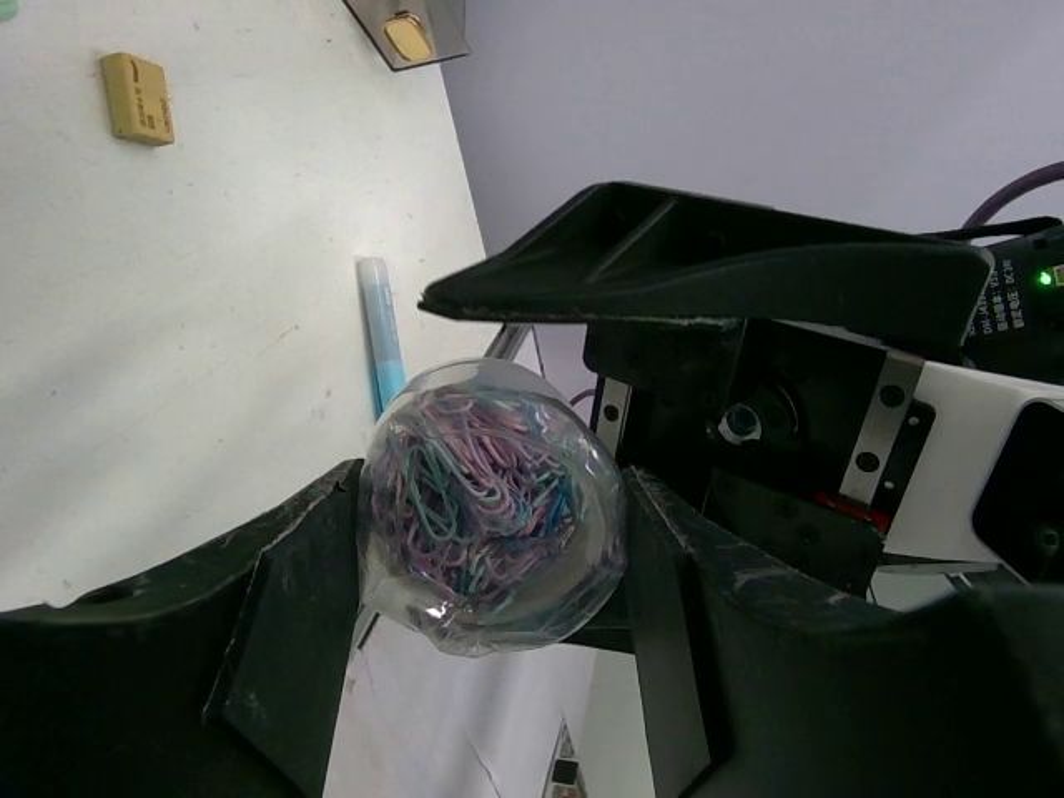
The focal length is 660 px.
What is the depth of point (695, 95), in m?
0.636
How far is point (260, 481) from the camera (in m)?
0.348
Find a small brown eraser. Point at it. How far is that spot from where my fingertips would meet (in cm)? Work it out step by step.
Where the fingertips would meet: at (496, 478), depth ≈ 14.9 cm
Small brown eraser: at (135, 82), depth ≈ 27.0 cm
Forward = object depth - fingertip depth = 27.0 - 14.9 = 12.1 cm
Right of the fingertips ≈ -15.6 cm
Down from the fingertips ≈ -15.2 cm
Straight-line distance = sqrt(forward^2 + right^2 + down^2) = sqrt(12.1^2 + (-15.6)^2 + (-15.2)^2) = 24.9 cm
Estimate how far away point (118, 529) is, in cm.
26.7
